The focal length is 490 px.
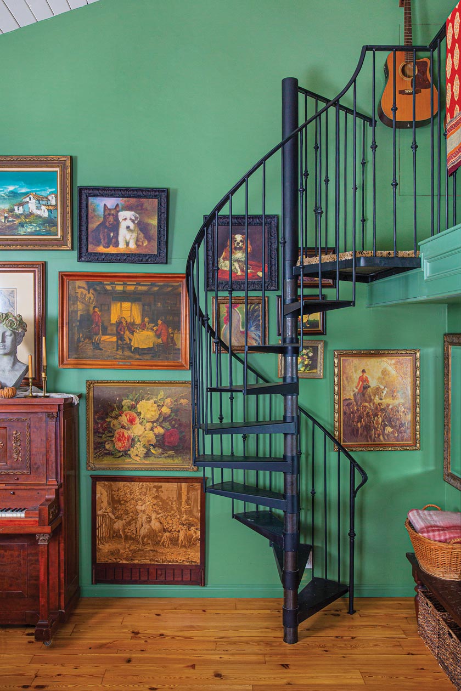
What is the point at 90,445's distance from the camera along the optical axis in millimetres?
3293

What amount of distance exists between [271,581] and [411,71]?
347 centimetres

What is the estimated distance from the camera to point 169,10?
322 cm

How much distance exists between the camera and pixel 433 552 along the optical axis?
2682 mm

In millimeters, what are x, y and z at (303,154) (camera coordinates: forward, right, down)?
(3221, 481, -1254)

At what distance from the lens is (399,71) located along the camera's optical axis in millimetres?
3186

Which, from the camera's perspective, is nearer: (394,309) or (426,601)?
(426,601)

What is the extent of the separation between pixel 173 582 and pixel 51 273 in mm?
2213

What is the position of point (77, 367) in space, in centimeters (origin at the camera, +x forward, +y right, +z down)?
(328, -102, 14)

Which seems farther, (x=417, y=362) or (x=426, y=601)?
(x=417, y=362)

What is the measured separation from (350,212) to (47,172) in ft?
6.69

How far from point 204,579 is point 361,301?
2.14 meters

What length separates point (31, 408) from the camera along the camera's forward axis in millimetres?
2867

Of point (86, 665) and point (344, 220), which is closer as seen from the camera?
point (86, 665)

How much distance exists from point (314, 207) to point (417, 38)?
136cm

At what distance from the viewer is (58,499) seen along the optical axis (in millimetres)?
2938

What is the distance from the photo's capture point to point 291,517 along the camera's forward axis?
2.82 metres

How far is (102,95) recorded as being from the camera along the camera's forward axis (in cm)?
325

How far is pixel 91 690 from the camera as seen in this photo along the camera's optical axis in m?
2.39

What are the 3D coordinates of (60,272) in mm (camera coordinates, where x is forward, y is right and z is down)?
(3275, -1137, -489)

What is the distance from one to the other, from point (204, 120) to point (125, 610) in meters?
3.21
